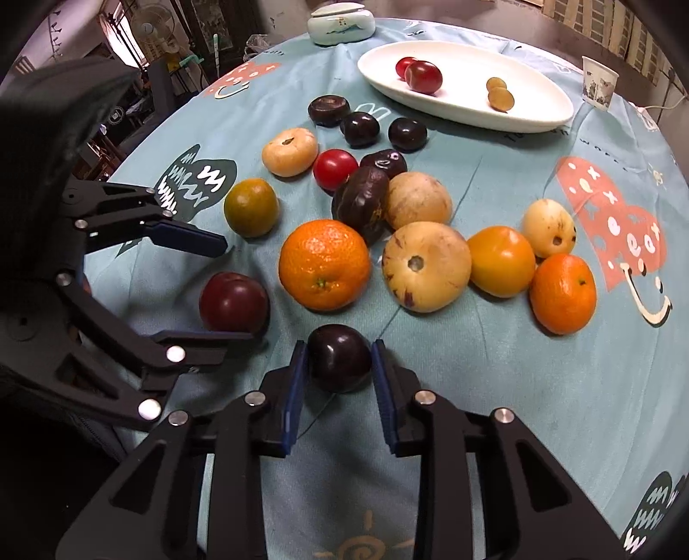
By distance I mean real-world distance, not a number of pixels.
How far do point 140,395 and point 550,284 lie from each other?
0.610 feet

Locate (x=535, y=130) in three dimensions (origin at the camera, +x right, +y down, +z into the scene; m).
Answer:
(0.170, -0.131, 0.156)

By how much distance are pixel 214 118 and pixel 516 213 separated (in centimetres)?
37.3

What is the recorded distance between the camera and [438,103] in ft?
0.54

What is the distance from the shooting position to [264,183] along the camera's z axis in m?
0.17

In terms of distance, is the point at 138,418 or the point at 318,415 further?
the point at 318,415

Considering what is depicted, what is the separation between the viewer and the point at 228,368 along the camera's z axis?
0.14 m

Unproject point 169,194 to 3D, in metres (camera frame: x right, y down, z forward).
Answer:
(-0.179, -0.090, 0.223)

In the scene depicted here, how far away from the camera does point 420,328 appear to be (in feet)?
0.44

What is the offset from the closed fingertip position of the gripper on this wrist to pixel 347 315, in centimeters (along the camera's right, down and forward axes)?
(0.3, -1.8, 1.5)

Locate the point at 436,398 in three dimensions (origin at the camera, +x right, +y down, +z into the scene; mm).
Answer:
(31, 37, 75)

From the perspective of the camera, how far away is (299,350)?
0.11 meters

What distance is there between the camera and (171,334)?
0.10 m

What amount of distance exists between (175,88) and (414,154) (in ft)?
11.02

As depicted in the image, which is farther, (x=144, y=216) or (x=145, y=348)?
(x=144, y=216)

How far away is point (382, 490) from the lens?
0.326ft

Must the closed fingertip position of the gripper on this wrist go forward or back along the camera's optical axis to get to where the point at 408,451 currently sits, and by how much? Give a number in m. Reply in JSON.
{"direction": "back", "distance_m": 0.066}

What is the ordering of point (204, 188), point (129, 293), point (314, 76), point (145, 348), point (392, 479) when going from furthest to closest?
point (314, 76) → point (204, 188) → point (129, 293) → point (392, 479) → point (145, 348)

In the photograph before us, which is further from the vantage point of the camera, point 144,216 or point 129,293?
point 129,293

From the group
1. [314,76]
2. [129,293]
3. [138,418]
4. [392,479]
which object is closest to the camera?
[138,418]

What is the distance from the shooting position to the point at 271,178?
0.20m

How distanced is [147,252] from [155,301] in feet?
0.20

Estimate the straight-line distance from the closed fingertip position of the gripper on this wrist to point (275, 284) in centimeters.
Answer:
6.1

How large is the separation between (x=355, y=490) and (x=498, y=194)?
0.668ft

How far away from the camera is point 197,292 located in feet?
0.55

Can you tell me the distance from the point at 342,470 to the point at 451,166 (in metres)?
0.21

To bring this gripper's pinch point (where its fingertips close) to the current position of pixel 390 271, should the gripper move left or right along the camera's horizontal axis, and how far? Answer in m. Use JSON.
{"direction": "right", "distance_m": 0.023}
